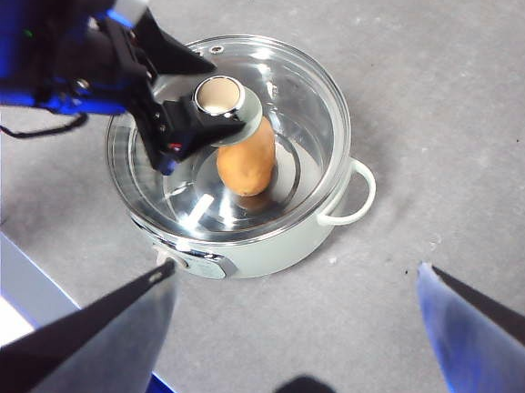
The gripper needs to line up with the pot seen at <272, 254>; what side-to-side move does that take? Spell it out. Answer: One inch to the left.
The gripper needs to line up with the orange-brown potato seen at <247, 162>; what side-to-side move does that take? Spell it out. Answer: Two inches to the left.
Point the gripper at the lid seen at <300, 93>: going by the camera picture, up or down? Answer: Up.
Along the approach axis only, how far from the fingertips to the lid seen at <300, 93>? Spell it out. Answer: Fourteen inches.
